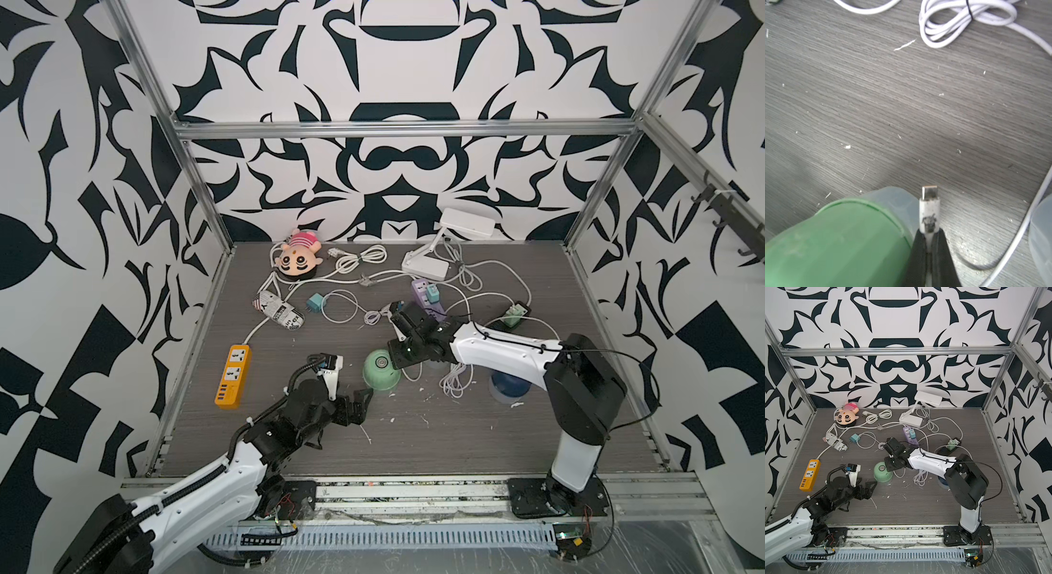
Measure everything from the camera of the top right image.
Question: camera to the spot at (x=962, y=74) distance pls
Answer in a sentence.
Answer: The distance from the camera to the spot at (x=962, y=74) is 14.5 centimetres.

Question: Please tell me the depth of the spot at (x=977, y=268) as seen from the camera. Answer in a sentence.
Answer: The range from the camera to the spot at (x=977, y=268) is 13.9 centimetres.

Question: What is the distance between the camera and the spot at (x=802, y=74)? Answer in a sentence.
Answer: The spot at (x=802, y=74) has a depth from the camera of 21.6 centimetres.

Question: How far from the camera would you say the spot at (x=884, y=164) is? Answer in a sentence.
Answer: Along the camera's viewing axis, the spot at (x=884, y=164) is 17.5 centimetres out.

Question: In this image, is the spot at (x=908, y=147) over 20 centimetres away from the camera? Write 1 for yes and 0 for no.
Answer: 0

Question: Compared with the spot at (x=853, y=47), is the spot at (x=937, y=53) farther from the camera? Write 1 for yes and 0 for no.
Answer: 0

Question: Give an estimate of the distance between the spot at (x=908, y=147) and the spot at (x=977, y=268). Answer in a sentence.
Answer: The spot at (x=908, y=147) and the spot at (x=977, y=268) sit about 12.3 centimetres from each other.

